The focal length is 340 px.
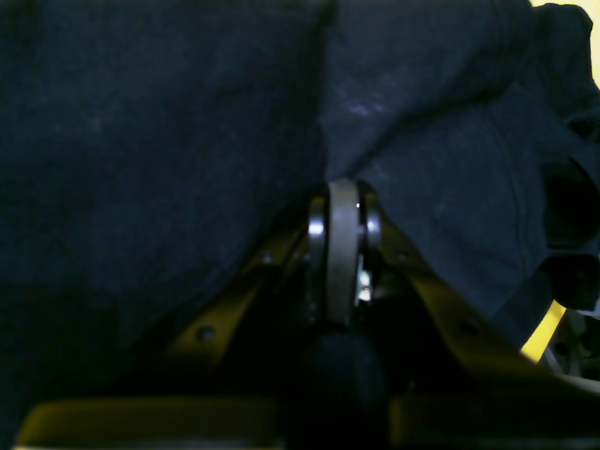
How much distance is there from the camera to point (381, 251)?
0.288 ft

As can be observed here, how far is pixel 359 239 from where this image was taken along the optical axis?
0.098 m

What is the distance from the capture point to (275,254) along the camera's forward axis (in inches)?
3.54

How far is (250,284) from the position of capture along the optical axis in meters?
0.078

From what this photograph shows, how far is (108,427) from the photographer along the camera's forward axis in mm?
41

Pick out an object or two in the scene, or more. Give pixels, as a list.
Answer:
- T-shirt [119,125]

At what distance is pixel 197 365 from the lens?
0.195 feet

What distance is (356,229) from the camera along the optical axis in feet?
0.324

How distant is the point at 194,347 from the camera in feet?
0.208
